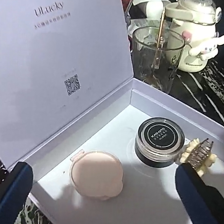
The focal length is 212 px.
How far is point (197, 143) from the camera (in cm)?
24.5
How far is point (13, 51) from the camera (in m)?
0.17
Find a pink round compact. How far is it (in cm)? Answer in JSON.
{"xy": [96, 177], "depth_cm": 21.4}
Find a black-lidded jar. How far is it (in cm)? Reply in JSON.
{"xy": [159, 140], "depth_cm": 25.8}
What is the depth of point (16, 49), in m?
0.17
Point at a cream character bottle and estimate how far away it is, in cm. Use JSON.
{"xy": [195, 33], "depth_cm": 35.3}
